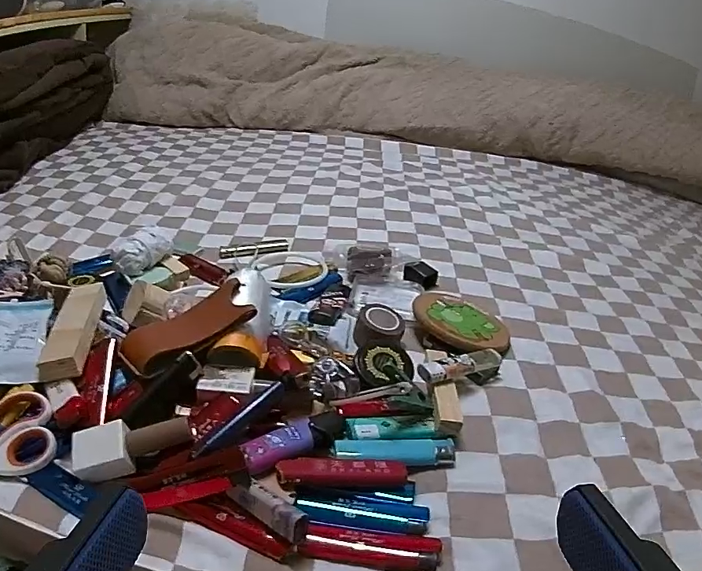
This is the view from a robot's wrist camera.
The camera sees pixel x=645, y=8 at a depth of 111cm.
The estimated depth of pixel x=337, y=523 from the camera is 26cm.
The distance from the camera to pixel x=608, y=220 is 80cm.
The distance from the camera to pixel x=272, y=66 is 110cm.
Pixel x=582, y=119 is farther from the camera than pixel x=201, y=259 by 46cm.
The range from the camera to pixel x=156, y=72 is 104cm.
